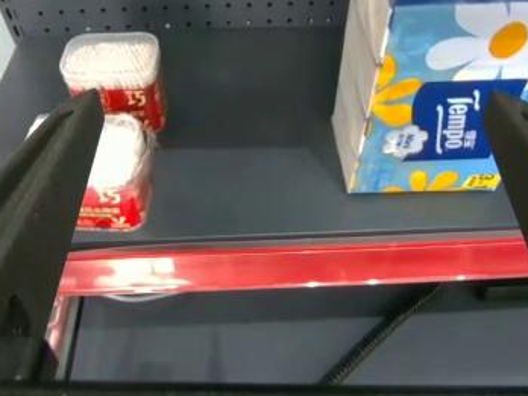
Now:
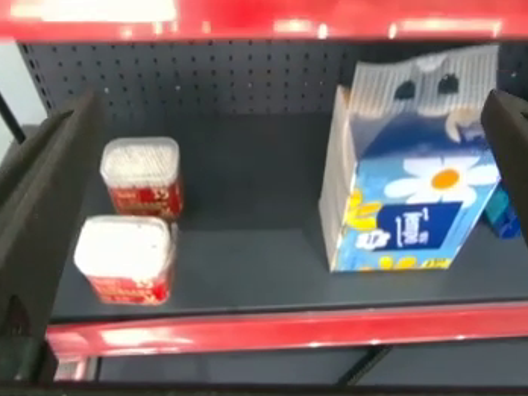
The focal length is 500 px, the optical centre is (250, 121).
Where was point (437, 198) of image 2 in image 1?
[495, 72]
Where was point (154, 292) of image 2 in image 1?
[123, 211]
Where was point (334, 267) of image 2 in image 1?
[352, 188]
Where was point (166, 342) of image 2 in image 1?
[140, 280]
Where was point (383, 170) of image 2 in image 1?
[426, 23]
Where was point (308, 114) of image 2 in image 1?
[316, 27]
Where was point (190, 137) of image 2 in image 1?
[176, 50]
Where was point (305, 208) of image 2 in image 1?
[314, 125]
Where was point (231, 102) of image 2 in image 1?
[225, 10]
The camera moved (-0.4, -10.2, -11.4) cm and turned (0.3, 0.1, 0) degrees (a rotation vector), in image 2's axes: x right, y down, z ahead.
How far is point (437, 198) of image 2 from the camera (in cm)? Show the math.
Same point in image 1: (495, 72)
Lens distortion: small
Without the rotation = (495, 72) rotated by (-0.3, -0.1, 0) degrees = (494, 75)
Shift in y = 75 - 198 = -123 px
Pixels from centre = 75 - 121 = -46 px
Depth = (focal length × move down - pixels from centre × move ahead) / shift = (500 × (-10.2) - (-46) × (-11.4)) / (-123) = (-5100 - 524.4) / (-123) = -5624.4 / (-123) = 45.7 cm
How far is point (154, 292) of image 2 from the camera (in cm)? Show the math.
Same point in image 1: (123, 211)
Lens distortion: small
Without the rotation = (123, 211) rotated by (-0.3, -0.1, 0) degrees = (122, 214)
Shift in y = 214 - 292 = -78 px
Pixels from centre = 214 - 121 = 93 px
Depth = (focal length × move down - pixels from centre × move ahead) / shift = (500 × (-10.2) - 93 × (-11.4)) / (-78) = (-5100 - (-1060.2)) / (-78) = -4039.8 / (-78) = 51.8 cm
